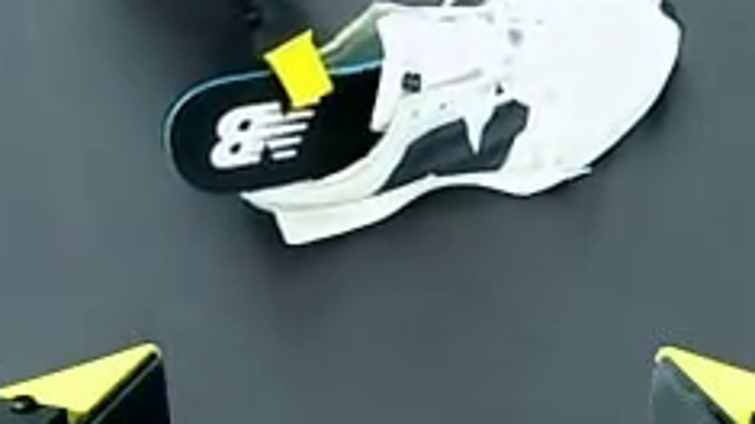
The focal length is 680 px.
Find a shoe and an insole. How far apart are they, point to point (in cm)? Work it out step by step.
Shoe: pixel (509, 94), depth ≈ 37.2 cm
Insole: pixel (239, 136), depth ≈ 34.3 cm
Gap in the image plane ≈ 14.5 cm
Depth gap = 37.2 − 34.3 = 2.9 cm
Total distance = √(gap in the image plane² + depth gap²) = √(14.5² + 2.9²) = 14.8 cm
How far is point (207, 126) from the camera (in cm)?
33.5
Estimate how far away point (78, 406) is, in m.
0.083
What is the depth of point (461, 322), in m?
0.396
